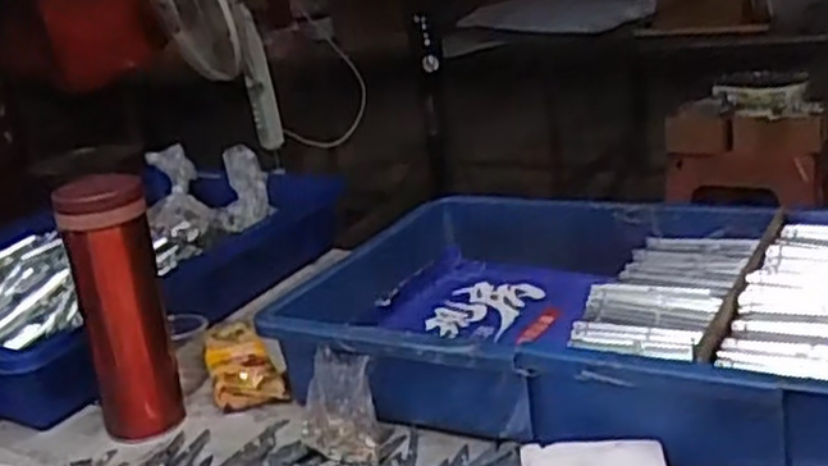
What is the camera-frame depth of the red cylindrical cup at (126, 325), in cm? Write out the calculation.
Edges: (94, 174), (144, 440)
Actual span across the view ≈ 19.6 cm
Span in pixels = sqrt((144 - 94)^2 + (440 - 174)^2) = 271 px
Focal length ≈ 940 px
Distance = focal length * actual span / span in pixels = 940 * 19.6 / 271 = 68.0 cm
